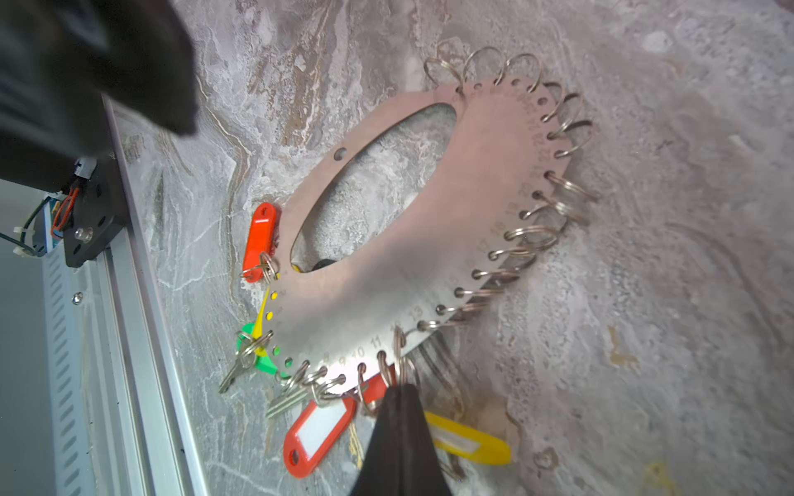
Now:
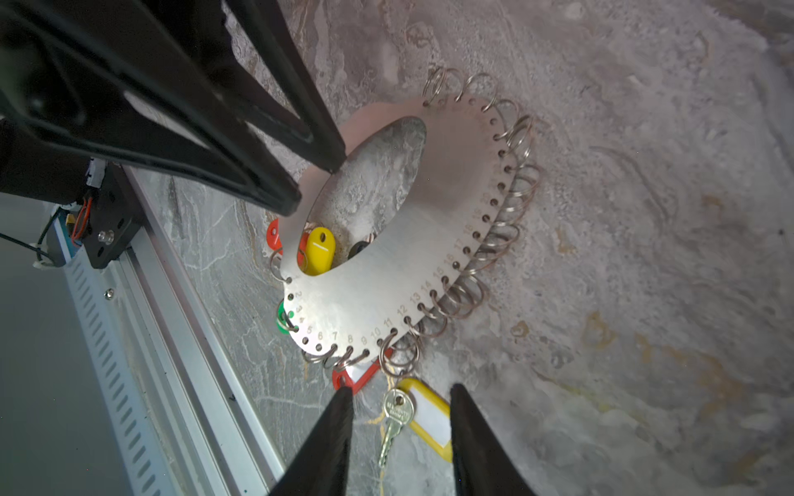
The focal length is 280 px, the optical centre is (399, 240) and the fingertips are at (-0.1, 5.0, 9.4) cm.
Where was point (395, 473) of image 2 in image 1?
out of view
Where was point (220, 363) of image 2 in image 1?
[176, 407]
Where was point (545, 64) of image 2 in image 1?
[610, 106]
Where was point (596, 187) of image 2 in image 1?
[673, 281]
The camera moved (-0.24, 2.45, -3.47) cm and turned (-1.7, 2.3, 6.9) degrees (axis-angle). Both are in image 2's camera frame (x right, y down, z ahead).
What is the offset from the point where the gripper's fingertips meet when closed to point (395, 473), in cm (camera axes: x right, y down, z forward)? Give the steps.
Same point in image 1: out of view, so can't triangulate
Estimated depth ~ 15.6 cm
Right of the camera ~ -0.2 cm
Down from the camera ~ 12.2 cm
From the fingertips = (right, down, depth) - fingertips = (-0.2, 12.2, 15.6) - (-0.1, 5.0, 9.4) = (-0.1, 7.2, 6.2) cm
Would the fingertips close on that exact spot? no
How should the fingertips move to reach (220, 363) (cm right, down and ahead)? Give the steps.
Same point in image 1: (176, 407)
Lens distortion: small
Corrected for the turn = (176, 407) rotated by (1.7, -2.3, -6.9) degrees = (183, 427)
Disparity in y = 427 - 363 = 64 px
Pixels from centre = 427 - 240 = 187 px
Depth = (focal length * move down - pixels from centre * move ahead) / disparity = (280 * 2.45 - 187 * (-3.47)) / 64 = (686 - (-648.89)) / 64 = 1334.89 / 64 = 20.9 cm
Right of the camera ~ -13.4 cm
Down from the camera ~ 8.7 cm
From the fingertips = (right, down, depth) - fingertips = (-13.4, 8.7, 20.9) - (-0.1, 5.0, 9.4) = (-13.3, 3.7, 11.5) cm
Would the fingertips close on that exact spot? no
